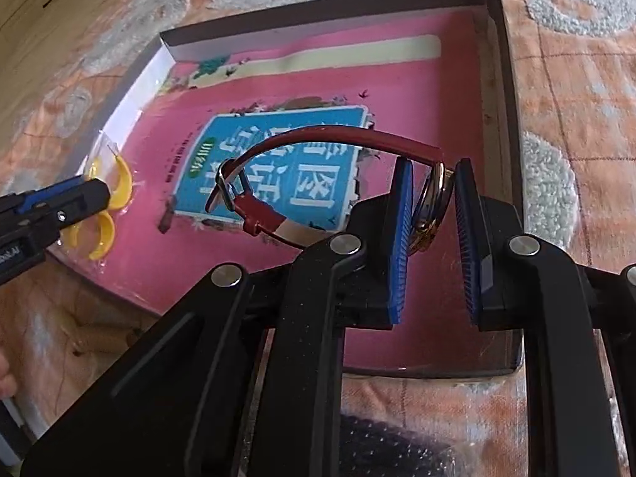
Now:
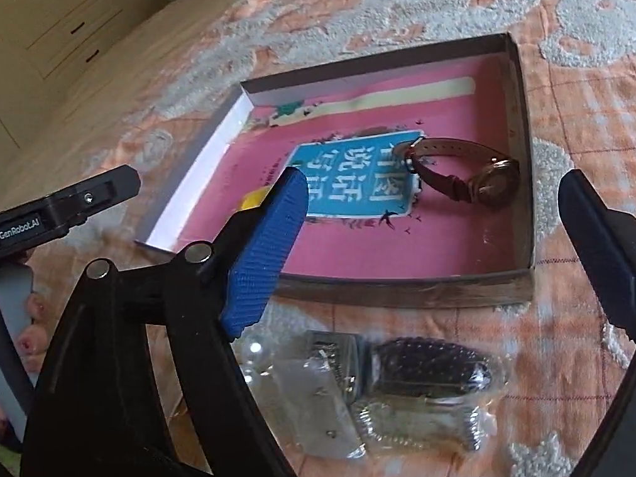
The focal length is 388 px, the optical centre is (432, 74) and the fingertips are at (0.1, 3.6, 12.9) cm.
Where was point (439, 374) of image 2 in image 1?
out of view
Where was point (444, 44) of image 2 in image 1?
out of view
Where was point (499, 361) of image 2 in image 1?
[461, 451]
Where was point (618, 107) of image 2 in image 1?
[631, 95]
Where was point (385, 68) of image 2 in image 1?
[329, 18]
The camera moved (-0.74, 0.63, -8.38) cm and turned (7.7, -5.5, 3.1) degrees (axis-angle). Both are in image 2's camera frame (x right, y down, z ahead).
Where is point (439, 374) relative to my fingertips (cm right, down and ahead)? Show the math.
In image 1: out of view, so can't triangulate
Depth ~ 13.9 cm
Right of the camera ~ 0.3 cm
Down from the camera ~ 13.8 cm
Offset = (right, down, depth) - fingertips = (0.3, 13.8, 13.9) - (0.1, 3.6, 12.9) = (0.2, 10.2, 1.0) cm
Would closing now pinch that exact spot? no
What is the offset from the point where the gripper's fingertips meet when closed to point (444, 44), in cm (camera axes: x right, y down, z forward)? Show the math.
In image 1: out of view, so can't triangulate
Depth ~ 35.3 cm
Right of the camera = (x - centre x) * depth / focal length = (444 - 432) * 35.3 / 388 = 1.1 cm
Down from the camera = (y - centre y) * depth / focal length = (44 - 74) * 35.3 / 388 = -2.7 cm
Offset = (right, down, depth) - fingertips = (1.1, -2.7, 35.3) - (0.1, 3.6, 12.9) = (1.0, -6.3, 22.4) cm
Would closing now pinch that exact spot? no
